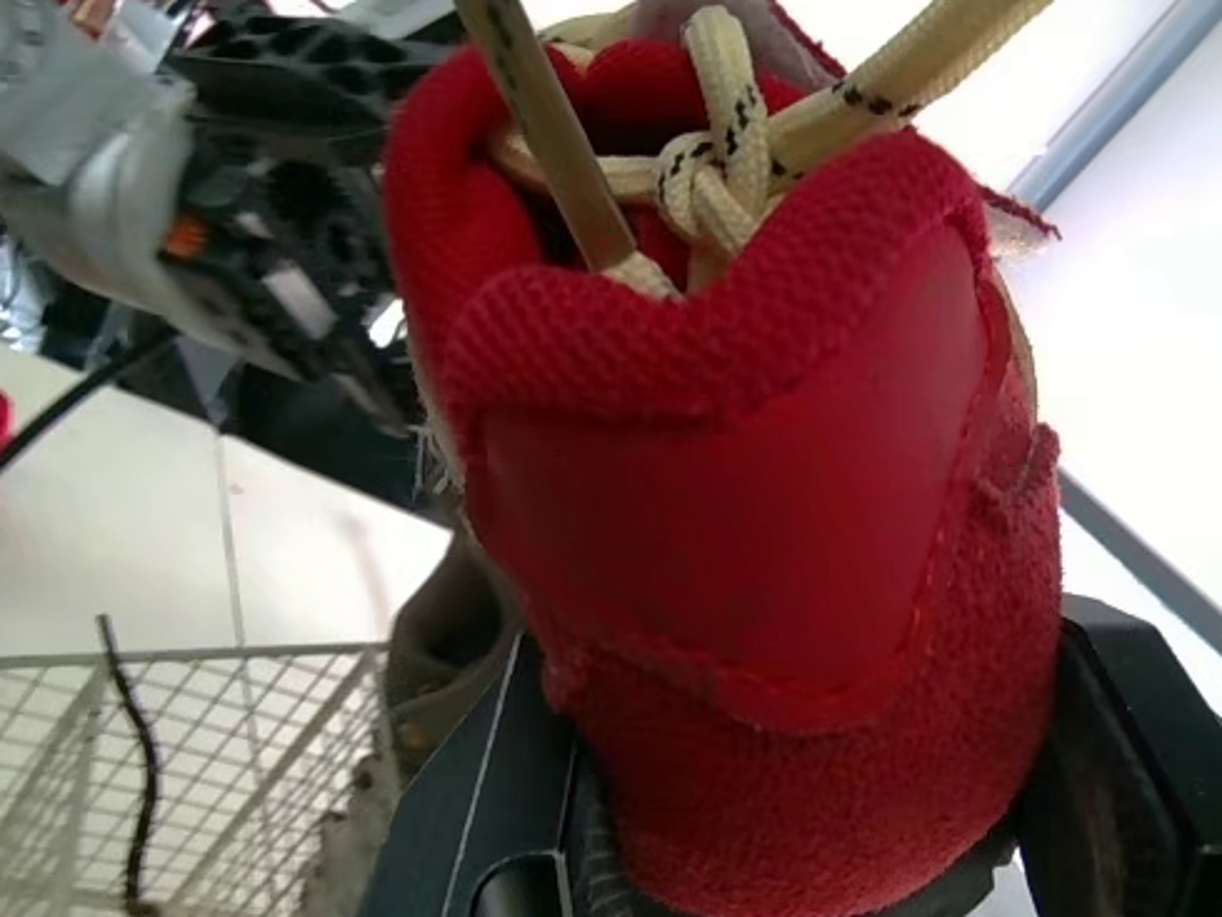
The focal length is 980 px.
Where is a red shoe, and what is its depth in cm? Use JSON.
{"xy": [763, 495], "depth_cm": 5.7}
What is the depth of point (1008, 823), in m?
0.085
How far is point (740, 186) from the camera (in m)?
0.065
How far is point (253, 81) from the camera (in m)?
0.181
